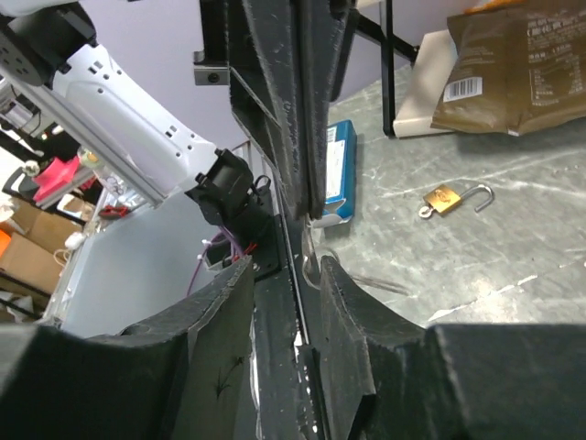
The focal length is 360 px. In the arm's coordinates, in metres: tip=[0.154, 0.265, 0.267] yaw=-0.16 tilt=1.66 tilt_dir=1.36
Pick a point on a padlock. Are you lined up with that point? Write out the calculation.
Padlock: at (444, 198)
Going straight down, the gripper lands at: (437, 430)
Gap right in the image ≈ 0.076 m
Gap up in the image ≈ 0.245 m
Image right, in the arm's axes = (cos(yaw), sin(yaw)) = (cos(-0.16), sin(-0.16)) = (0.987, -0.159)
Image up, in the arm's axes = (-sin(yaw), cos(yaw)) = (0.159, 0.987)
Move = gap right × image right + gap up × image up = 0.076 × (0.987, -0.159) + 0.245 × (0.159, 0.987) = (0.114, 0.230) m
Target = tip + move = (0.154, 0.265) + (0.114, 0.230) = (0.268, 0.495) m
Distance to move = √(0.114² + 0.230²) = 0.257 m
Lined up (within 0.02 m)? 0.257 ≥ 0.02, so no
